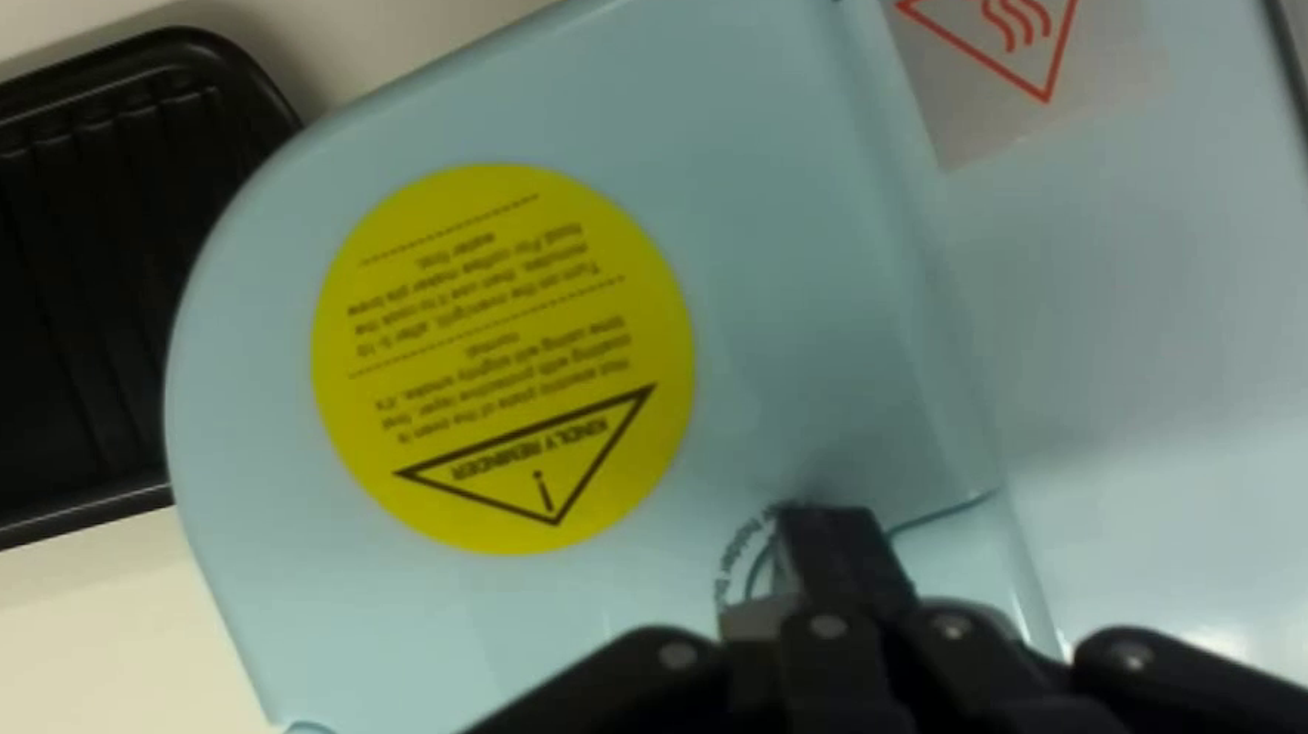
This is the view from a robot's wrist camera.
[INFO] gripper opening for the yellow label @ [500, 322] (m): 0.064
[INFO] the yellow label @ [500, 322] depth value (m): 0.177
